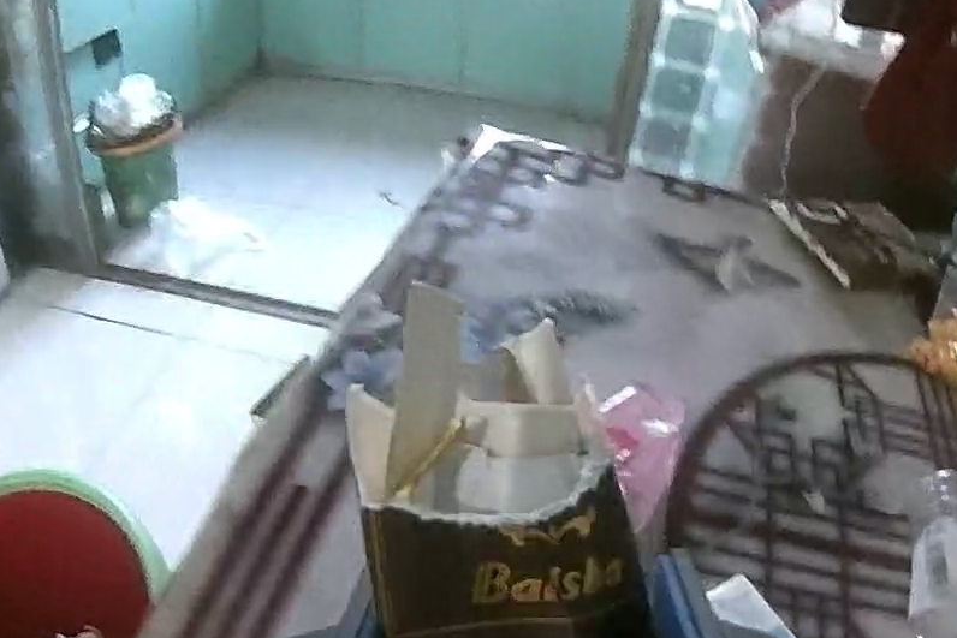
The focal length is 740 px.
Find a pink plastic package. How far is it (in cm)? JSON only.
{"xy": [641, 424], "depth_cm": 40.8}
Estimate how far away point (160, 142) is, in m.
1.68
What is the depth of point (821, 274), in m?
0.63
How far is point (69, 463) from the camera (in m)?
1.23
